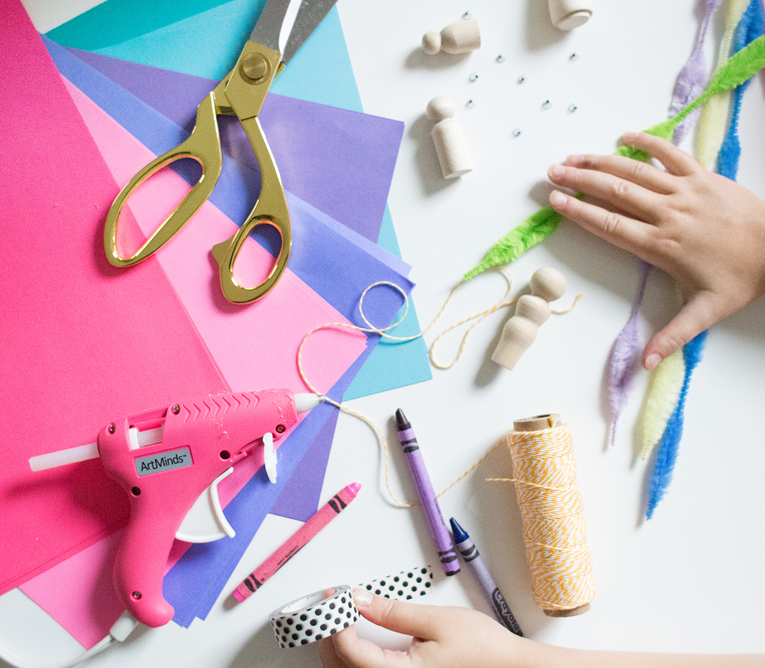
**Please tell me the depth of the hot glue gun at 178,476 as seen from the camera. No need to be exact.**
The camera is 382 mm from the hot glue gun at 178,476.

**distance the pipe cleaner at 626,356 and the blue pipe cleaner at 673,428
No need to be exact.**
It's about 46 mm.

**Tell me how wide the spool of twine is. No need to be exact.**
Somewhere near 31 mm.

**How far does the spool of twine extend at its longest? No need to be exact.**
close to 102 mm

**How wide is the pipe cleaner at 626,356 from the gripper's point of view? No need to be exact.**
15 mm wide.

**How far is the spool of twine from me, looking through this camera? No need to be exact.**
390 mm or so.

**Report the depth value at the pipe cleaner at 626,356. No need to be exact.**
Somewhere near 423 mm.

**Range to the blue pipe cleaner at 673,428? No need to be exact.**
Depth: 421 mm.

